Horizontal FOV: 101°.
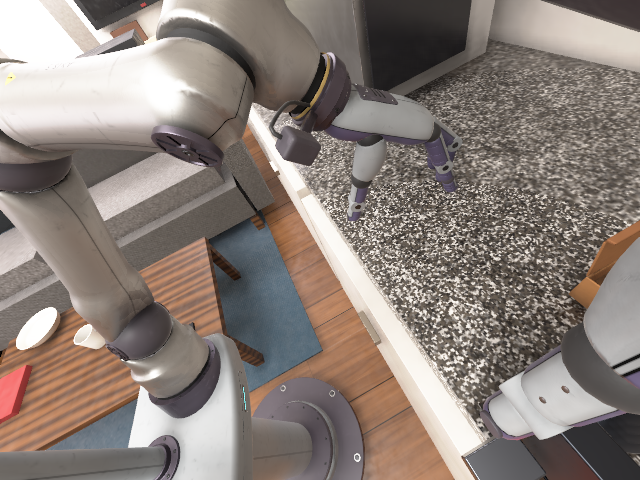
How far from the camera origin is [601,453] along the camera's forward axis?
203 mm

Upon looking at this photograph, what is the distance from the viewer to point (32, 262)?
5.140ft

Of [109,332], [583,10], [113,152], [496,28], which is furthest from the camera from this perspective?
[113,152]

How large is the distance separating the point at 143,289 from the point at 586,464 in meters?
0.60

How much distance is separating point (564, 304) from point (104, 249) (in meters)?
0.72

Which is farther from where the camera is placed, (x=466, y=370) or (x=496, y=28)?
(x=496, y=28)

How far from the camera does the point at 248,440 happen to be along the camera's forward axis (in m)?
0.56

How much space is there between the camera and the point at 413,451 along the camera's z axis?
1.05 m

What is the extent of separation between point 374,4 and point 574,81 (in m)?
0.59

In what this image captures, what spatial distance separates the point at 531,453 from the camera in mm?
294

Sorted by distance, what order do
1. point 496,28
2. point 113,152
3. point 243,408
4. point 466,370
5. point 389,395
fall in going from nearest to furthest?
1. point 466,370
2. point 243,408
3. point 496,28
4. point 389,395
5. point 113,152

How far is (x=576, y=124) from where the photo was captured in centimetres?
63.6

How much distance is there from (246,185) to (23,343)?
142.5 centimetres

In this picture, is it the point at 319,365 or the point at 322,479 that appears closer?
the point at 322,479

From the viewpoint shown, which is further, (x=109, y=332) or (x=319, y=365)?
(x=319, y=365)

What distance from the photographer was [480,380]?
402 mm

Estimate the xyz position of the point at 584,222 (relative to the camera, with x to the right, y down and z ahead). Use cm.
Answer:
(49.5, -3.3, 49.7)

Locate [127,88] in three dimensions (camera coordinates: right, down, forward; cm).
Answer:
(-11.5, -9.1, 15.8)

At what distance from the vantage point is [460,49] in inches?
30.56

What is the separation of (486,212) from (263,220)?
169.2 cm

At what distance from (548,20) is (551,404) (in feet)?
3.86

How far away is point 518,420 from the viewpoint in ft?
0.33

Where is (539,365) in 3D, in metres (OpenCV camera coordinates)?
(0.074, 0.042, 0.090)
